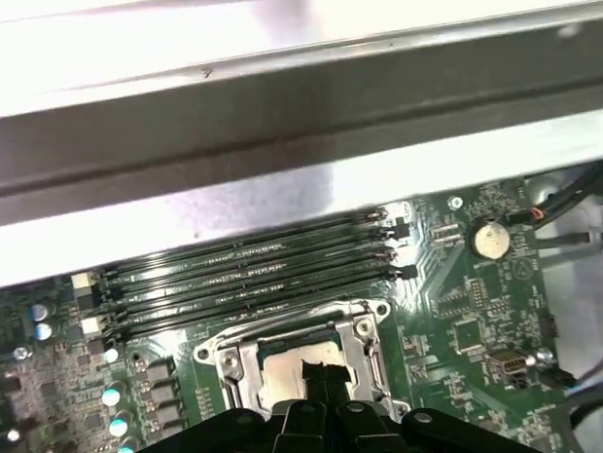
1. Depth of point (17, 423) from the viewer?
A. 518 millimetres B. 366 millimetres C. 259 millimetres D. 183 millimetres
D
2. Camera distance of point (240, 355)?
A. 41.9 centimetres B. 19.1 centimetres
B
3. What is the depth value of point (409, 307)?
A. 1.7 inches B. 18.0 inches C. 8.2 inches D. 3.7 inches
C
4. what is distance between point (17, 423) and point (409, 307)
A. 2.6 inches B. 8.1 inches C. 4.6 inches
B
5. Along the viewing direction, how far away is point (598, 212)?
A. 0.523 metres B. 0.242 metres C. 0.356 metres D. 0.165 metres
B
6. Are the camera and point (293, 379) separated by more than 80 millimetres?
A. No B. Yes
B
